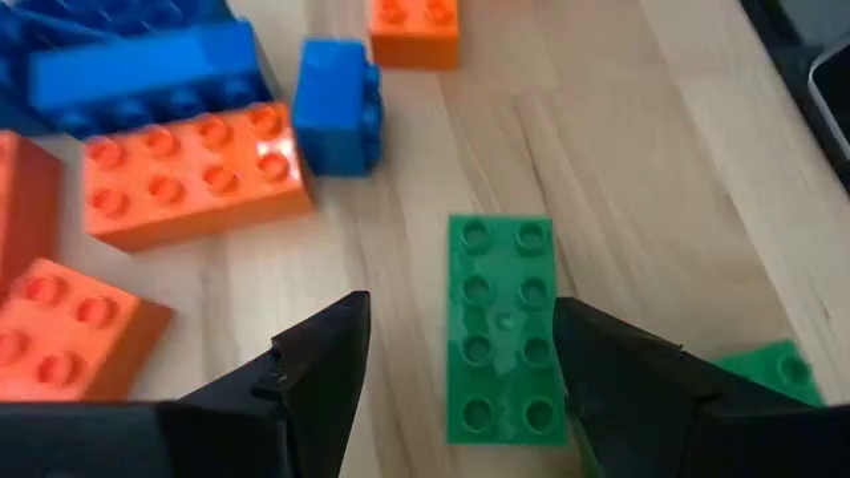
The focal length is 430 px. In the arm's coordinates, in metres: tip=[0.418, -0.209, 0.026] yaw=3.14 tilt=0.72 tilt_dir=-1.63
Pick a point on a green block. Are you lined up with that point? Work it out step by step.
Green block: pixel (502, 373)
Where the gripper would land, going straight down: (465, 323)
Error right in the picture ≈ 0.009 m
Error up in the picture ≈ -0.013 m
Picture right, in the arm's axes = (cos(yaw), sin(yaw)) = (cos(3.14), sin(3.14)) = (-1.000, 0.002)
Picture up, in the arm's axes = (-sin(yaw), cos(yaw)) = (-0.002, -1.000)
Move = error right × picture right + error up × picture up = 0.009 × (-1.000, 0.002) + (-0.013) × (-0.002, -1.000) = (-0.009, 0.013) m
Target = tip + move = (0.418, -0.209) + (-0.009, 0.013) = (0.409, -0.196) m
Distance to move = √((-0.009)² + 0.013²) = 0.016 m
Lined up (within 0.02 m)? 0.016 < 0.02, so yes
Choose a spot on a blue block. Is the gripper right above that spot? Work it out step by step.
Blue block: pixel (338, 110)
Where the gripper would land, going straight down: (465, 323)
Error right in the picture ≈ -0.037 m
Error up in the picture ≈ 0.059 m
Picture right, in the arm's axes = (cos(yaw), sin(yaw)) = (cos(3.14), sin(3.14)) = (-1.000, 0.002)
Picture up, in the arm's axes = (-sin(yaw), cos(yaw)) = (-0.002, -1.000)
Move = error right × picture right + error up × picture up = -0.037 × (-1.000, 0.002) + 0.059 × (-0.002, -1.000) = (0.037, -0.059) m
Target = tip + move = (0.418, -0.209) + (0.037, -0.059) = (0.455, -0.268) m
Distance to move = √(0.037² + (-0.059)²) = 0.070 m
Lined up (within 0.02 m)? 0.070 ≥ 0.02, so no
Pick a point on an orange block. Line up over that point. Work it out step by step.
Orange block: pixel (199, 177)
Where the gripper would land, going straight down: (465, 323)
Error right in the picture ≈ -0.077 m
Error up in the picture ≈ 0.042 m
Picture right, in the arm's axes = (cos(yaw), sin(yaw)) = (cos(3.14), sin(3.14)) = (-1.000, 0.002)
Picture up, in the arm's axes = (-sin(yaw), cos(yaw)) = (-0.002, -1.000)
Move = error right × picture right + error up × picture up = -0.077 × (-1.000, 0.002) + 0.042 × (-0.002, -1.000) = (0.077, -0.042) m
Target = tip + move = (0.418, -0.209) + (0.077, -0.042) = (0.495, -0.251) m
Distance to move = √(0.077² + (-0.042)²) = 0.088 m
Already lined up (within 0.02 m)? 0.088 ≥ 0.02, so no
